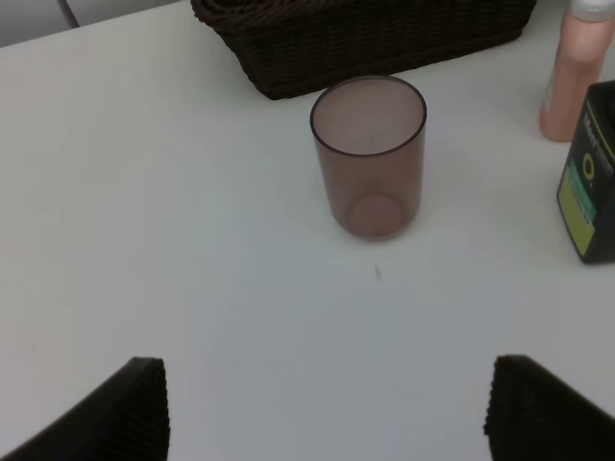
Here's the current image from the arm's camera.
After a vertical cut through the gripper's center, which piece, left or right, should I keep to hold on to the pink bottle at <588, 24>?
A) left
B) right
B) right
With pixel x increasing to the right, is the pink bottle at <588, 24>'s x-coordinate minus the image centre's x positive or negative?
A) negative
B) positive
B) positive
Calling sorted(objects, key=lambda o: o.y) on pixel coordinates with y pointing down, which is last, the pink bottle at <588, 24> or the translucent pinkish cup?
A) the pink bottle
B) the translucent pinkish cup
B) the translucent pinkish cup
